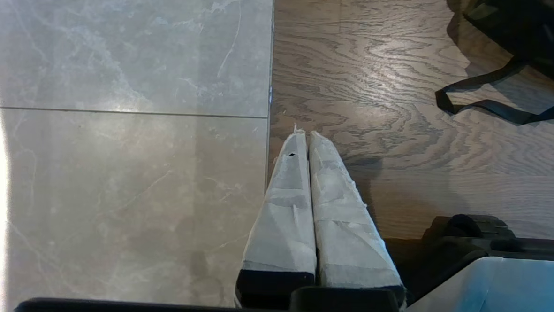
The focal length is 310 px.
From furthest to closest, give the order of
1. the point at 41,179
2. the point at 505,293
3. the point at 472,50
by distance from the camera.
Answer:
the point at 41,179 → the point at 472,50 → the point at 505,293

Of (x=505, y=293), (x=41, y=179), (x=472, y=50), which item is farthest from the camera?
(x=41, y=179)

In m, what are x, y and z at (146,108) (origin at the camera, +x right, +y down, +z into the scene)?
(-0.256, -0.093, 0.598)

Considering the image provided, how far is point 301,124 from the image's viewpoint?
23.11 inches

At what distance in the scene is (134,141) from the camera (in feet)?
1.974

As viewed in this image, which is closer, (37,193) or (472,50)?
(472,50)

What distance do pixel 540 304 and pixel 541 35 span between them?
0.429 m

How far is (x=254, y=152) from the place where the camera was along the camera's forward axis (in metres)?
0.593

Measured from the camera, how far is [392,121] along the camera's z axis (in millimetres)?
581

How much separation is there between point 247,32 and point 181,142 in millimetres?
249

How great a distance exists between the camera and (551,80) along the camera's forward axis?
56.6 centimetres

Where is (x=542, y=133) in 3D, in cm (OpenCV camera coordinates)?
(51.0, -4.3, 57.0)

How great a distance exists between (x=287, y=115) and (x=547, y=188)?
1.707ft

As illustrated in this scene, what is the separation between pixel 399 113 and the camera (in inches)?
22.83

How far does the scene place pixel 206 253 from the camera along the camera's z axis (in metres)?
0.604

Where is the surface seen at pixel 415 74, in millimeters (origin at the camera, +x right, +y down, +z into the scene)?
(268, -156, 576)

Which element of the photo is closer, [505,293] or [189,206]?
[505,293]

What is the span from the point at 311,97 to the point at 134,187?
0.394m

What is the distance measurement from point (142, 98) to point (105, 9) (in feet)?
0.619

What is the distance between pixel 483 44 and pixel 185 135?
1.967 feet

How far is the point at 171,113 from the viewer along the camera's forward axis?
59.6cm

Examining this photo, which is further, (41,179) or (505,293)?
(41,179)

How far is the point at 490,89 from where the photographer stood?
1.872ft
